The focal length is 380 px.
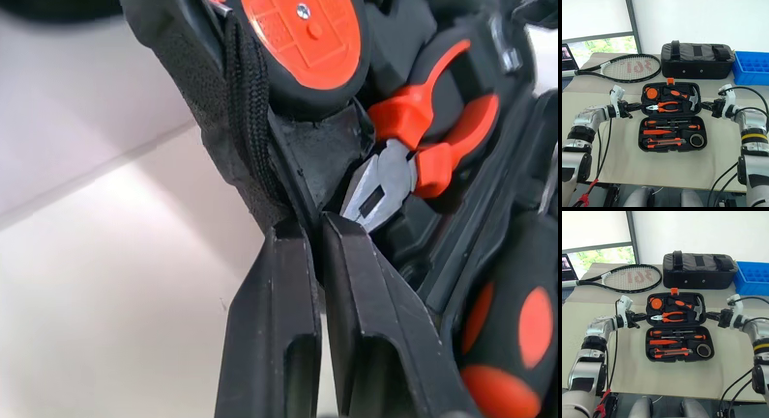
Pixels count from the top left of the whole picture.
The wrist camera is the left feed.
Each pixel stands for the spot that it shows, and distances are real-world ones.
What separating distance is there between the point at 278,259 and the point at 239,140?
0.033m

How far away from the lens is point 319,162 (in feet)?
0.379

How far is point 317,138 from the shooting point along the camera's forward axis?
116 mm

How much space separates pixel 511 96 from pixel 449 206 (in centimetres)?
8.5

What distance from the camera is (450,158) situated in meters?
0.147

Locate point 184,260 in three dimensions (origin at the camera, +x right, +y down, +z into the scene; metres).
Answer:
(-0.038, 0.021, 0.153)

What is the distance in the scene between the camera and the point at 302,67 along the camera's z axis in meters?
0.103

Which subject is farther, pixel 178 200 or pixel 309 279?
pixel 178 200

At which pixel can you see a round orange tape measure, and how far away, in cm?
[300, 28], 10.4 cm

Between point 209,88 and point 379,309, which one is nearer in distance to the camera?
point 379,309

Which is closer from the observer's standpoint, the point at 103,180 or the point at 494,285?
the point at 494,285

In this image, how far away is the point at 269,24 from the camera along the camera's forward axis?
3.85 inches

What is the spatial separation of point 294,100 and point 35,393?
0.121 metres

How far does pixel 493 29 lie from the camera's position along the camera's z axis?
0.180m

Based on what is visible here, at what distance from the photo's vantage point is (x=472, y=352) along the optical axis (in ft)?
0.395

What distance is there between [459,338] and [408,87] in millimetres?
90

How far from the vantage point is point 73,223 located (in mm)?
158

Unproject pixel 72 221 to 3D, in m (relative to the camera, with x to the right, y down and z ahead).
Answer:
(-0.087, 0.005, 0.159)
